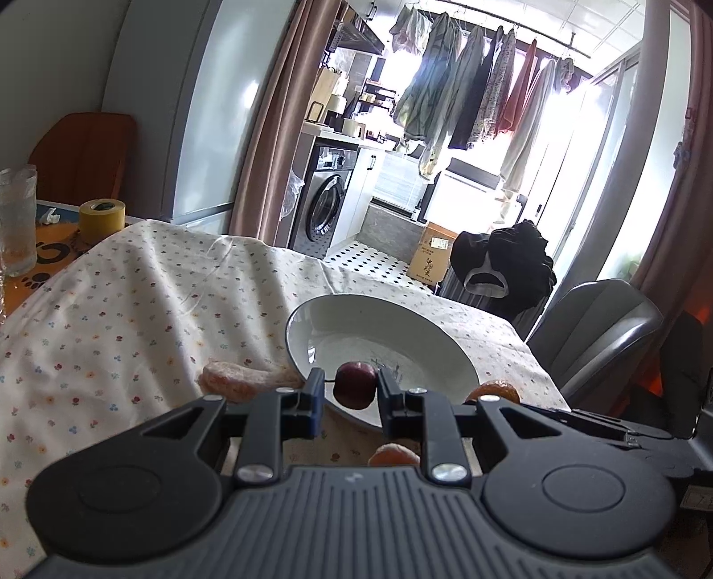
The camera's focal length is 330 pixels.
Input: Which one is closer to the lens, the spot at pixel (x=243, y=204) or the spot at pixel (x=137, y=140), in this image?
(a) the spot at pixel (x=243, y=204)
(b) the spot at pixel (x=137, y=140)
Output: (b)
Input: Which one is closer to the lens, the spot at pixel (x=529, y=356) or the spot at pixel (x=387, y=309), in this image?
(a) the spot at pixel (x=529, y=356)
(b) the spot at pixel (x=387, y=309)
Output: (b)
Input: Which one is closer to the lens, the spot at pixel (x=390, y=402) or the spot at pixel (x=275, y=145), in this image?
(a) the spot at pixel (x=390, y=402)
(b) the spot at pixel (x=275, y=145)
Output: (a)
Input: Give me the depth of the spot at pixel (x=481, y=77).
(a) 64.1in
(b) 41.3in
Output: (a)
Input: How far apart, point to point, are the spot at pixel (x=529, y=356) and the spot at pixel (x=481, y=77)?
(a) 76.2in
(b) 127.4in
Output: (a)
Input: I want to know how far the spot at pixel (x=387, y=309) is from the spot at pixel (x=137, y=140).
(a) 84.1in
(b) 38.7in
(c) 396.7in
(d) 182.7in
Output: (b)
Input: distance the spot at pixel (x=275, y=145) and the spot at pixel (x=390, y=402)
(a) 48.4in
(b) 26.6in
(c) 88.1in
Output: (a)
